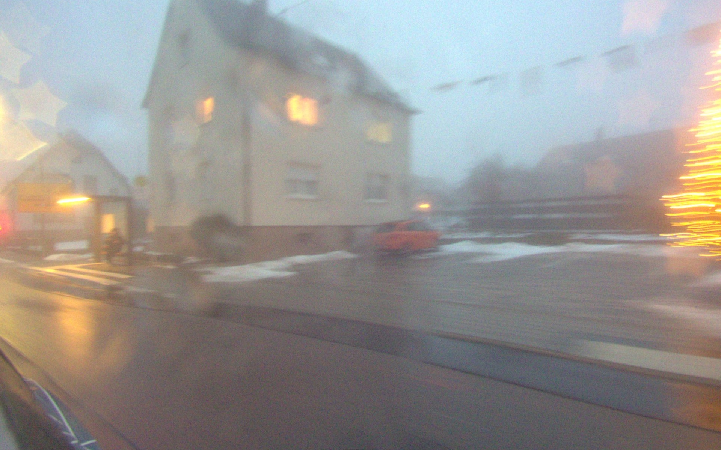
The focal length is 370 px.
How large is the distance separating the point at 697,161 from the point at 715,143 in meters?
0.47

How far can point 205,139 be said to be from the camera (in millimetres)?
2097

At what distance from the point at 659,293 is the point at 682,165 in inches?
89.6

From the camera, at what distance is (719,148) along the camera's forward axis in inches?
243

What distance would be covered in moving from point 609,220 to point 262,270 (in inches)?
606

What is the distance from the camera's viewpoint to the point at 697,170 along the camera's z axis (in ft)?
19.5

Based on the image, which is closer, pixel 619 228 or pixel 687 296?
pixel 687 296

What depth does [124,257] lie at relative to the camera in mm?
13474

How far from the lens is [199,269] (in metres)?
11.8

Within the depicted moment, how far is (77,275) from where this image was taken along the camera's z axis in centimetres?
1162

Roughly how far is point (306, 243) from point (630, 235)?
13.1m

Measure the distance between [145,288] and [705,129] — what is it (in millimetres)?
11906

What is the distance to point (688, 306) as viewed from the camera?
575 cm

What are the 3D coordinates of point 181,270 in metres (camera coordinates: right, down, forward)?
(-5.57, 1.45, 12.03)

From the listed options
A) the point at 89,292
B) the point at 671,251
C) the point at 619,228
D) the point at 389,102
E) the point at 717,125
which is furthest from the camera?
the point at 619,228

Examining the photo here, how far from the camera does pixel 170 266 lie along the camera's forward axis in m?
12.6

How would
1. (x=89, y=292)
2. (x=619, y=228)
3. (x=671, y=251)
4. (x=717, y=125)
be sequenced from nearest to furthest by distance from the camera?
1. (x=717, y=125)
2. (x=89, y=292)
3. (x=671, y=251)
4. (x=619, y=228)

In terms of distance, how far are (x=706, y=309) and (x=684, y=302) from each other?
414 mm

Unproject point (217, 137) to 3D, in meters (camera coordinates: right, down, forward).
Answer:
(-0.92, -0.56, 2.50)

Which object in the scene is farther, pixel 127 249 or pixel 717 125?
pixel 127 249

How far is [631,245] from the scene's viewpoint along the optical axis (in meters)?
13.3

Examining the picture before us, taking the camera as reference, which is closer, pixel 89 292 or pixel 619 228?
pixel 89 292

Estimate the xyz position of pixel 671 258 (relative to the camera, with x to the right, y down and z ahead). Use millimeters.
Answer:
(10267, 1097, 12128)
